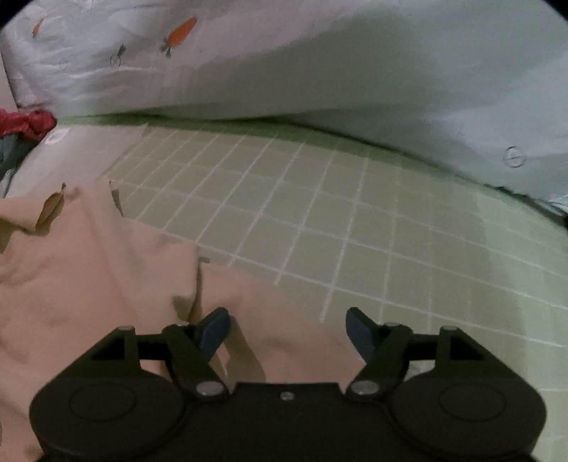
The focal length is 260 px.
Of pixel (353,128) and the hoodie near (88,267), the camera is closer to the hoodie near (88,267).
From where the picture was taken, the green mat near (355,231) is about 21.6 centimetres away.
Out of pixel (192,129) and pixel (407,297), closest to the camera is pixel (407,297).
In this image, the depth of pixel (407,79) is roughly 21.5 centimetres.
The scene depth at pixel (348,231) is 21.5 centimetres.
Relative to the camera, pixel (418,191) sits at a depth of 25.5 centimetres.
From the lens, pixel (320,172) is about 26.6 centimetres away.
